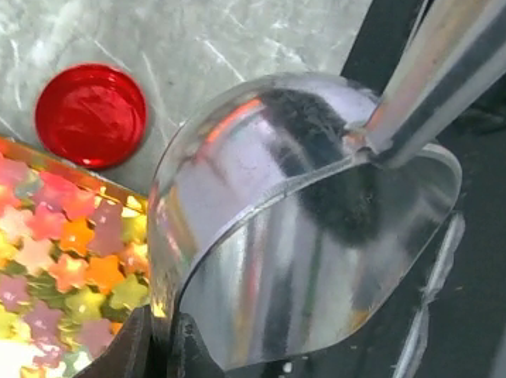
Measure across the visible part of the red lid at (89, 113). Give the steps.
True span ≈ 6.5 cm
Edge pixels: (42, 91), (142, 137)
Apparent span = sqrt((142 - 42)^2 + (137 - 91)^2) = 110 px
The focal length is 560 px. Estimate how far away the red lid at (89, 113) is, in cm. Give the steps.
Distance from the camera = focal length * true span / apparent span = 560 * 6.5 / 110 = 33.1 cm
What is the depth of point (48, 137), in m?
0.326
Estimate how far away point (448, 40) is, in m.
0.060
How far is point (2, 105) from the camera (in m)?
0.333
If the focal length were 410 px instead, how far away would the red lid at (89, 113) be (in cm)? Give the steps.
Distance from the camera = focal length * true span / apparent span = 410 * 6.5 / 110 = 24.2 cm
